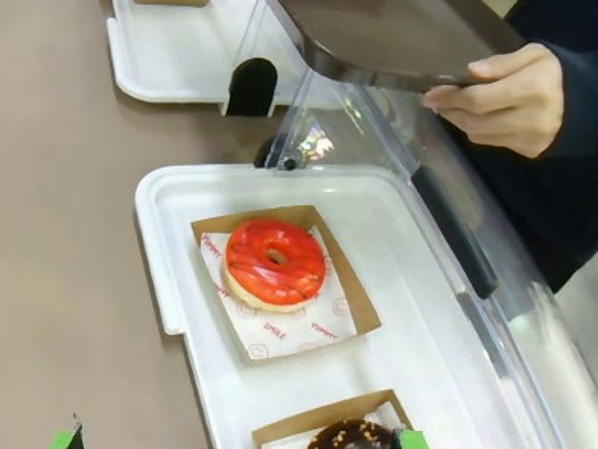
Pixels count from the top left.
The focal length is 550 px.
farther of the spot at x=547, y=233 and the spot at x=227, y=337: The spot at x=547, y=233.
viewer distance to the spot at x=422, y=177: 0.342 meters.
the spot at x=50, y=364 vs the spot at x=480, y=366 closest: The spot at x=50, y=364.
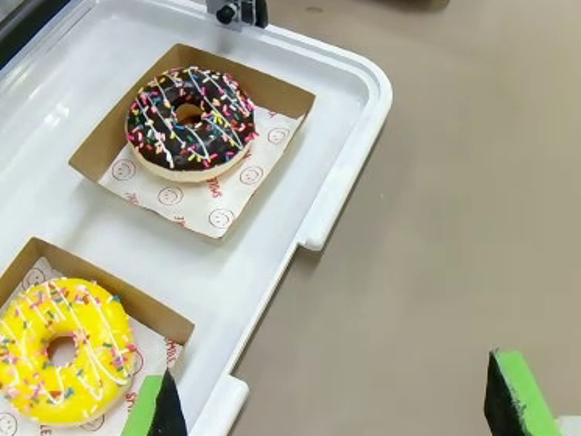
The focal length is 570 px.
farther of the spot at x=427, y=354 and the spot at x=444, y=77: The spot at x=444, y=77.
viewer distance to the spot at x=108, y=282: 0.342 meters.
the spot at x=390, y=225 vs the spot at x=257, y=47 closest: The spot at x=390, y=225.
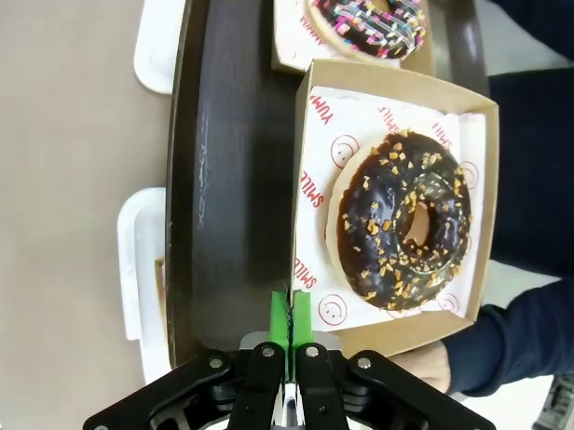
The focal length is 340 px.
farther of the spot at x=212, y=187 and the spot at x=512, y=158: The spot at x=512, y=158.
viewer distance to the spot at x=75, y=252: 0.350 meters.
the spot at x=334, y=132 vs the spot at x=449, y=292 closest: The spot at x=334, y=132.
